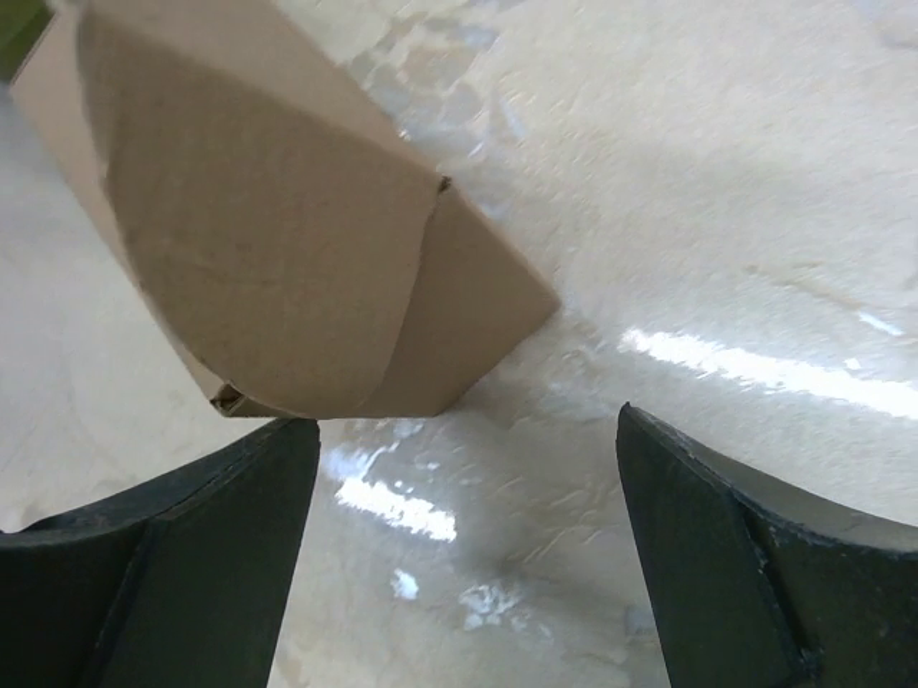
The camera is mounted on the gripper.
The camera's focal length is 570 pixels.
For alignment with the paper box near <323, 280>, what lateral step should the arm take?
Close to 0.023 metres to the left.
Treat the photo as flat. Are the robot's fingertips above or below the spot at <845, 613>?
The robot's fingertips appear above the spot at <845, 613> in the photo.
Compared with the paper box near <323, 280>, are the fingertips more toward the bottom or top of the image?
The fingertips are closer to the bottom edge than the paper box near <323, 280>.
